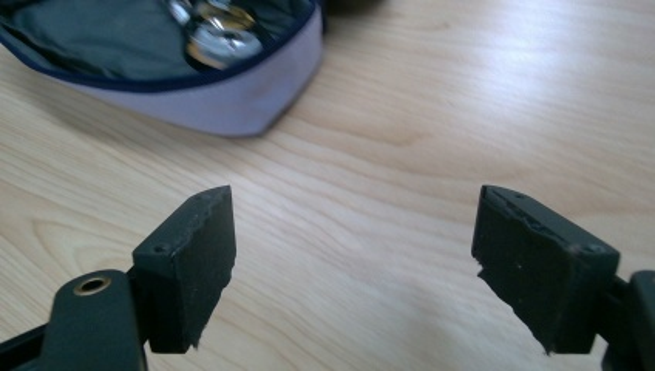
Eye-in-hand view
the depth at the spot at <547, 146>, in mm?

167 mm

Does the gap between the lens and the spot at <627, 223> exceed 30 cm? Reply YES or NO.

NO

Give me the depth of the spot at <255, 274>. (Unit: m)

0.143 m

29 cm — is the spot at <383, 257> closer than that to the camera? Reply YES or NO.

YES

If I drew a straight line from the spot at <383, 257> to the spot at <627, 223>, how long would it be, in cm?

10.6 cm

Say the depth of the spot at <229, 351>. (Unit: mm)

128 mm

